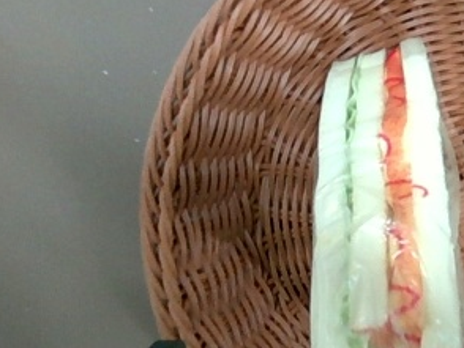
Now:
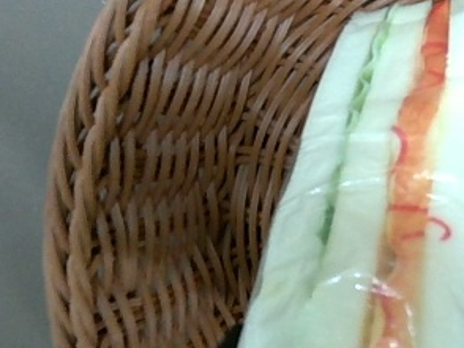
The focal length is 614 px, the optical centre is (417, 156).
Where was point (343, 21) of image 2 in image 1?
[325, 68]
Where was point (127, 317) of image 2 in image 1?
[199, 286]
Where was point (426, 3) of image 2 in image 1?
[382, 51]
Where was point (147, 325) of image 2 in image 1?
[212, 292]
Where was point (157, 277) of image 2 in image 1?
[215, 259]
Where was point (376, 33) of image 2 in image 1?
[352, 75]
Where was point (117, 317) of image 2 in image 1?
[193, 286]
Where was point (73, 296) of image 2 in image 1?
[164, 272]
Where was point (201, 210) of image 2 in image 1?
[239, 211]
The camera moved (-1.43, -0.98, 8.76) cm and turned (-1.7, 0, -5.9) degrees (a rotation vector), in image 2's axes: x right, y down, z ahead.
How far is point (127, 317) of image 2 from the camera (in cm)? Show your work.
Match in image 1: (199, 286)
Lens distortion: small
With the camera's turn undone = (199, 286) rotated by (1.7, 0, 5.9) degrees = (189, 244)
Parallax in y = 244 - 317 = -73 px
Pixels from centre = 244 - 156 = 88 px
Depth = (focal length * move down - pixels from centre * move ahead) / parallax = (614 * (-0.98) - 88 * 8.76) / (-73) = (-601.72 - 770.88) / (-73) = -1372.6 / (-73) = 18.8 cm
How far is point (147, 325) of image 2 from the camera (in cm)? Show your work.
Match in image 1: (212, 292)
Lens distortion: small
With the camera's turn undone = (212, 292) rotated by (1.7, 0, 5.9) degrees = (201, 251)
Parallax in y = 251 - 325 = -74 px
Pixels from centre = 251 - 156 = 95 px
Depth = (focal length * move down - pixels from centre * move ahead) / parallax = (614 * (-0.98) - 95 * 8.76) / (-74) = (-601.72 - 832.2) / (-74) = -1433.92 / (-74) = 19.4 cm
